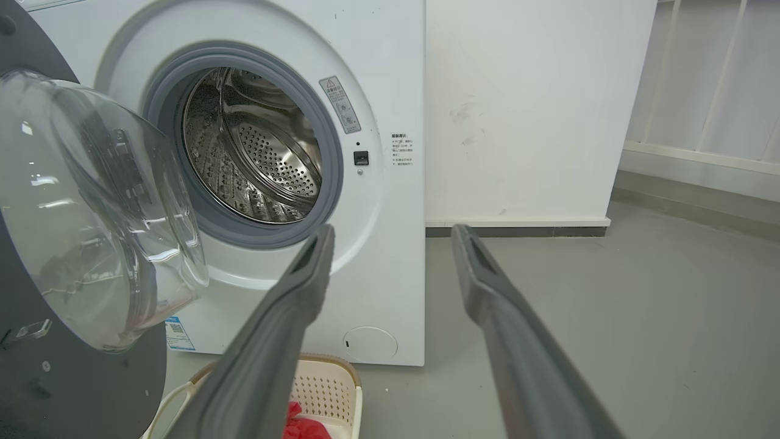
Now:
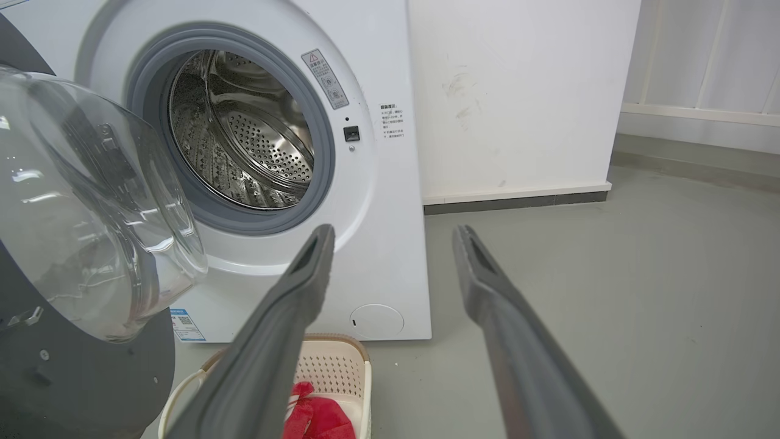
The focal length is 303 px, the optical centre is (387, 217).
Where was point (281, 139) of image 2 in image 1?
[289, 152]
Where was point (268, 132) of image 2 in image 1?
[276, 144]
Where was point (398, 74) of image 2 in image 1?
[411, 105]
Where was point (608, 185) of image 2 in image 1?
[607, 221]
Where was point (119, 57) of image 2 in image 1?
[140, 66]
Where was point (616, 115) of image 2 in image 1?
[619, 153]
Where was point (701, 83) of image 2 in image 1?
[703, 127]
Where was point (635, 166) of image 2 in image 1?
[636, 203]
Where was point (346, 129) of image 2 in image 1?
[356, 153]
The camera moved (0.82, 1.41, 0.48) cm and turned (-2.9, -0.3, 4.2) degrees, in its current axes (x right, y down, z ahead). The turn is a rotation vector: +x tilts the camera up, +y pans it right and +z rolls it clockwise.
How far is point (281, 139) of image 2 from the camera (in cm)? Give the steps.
Match in image 1: (289, 152)
Lens distortion: small
Corrected for the turn = (289, 152) rotated by (2.9, 0.3, -4.2) degrees = (285, 143)
Disparity in x = 285 - 281 = 4 px, too small to triangulate
Depth ≈ 86.1 cm
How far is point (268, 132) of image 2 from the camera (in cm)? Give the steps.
Match in image 1: (276, 144)
Lens distortion: small
Corrected for the turn = (276, 144) rotated by (2.9, 0.3, -4.2) degrees = (271, 136)
Disparity in y = 136 - 132 = 4 px, too small to triangulate
Depth ≈ 85.3 cm
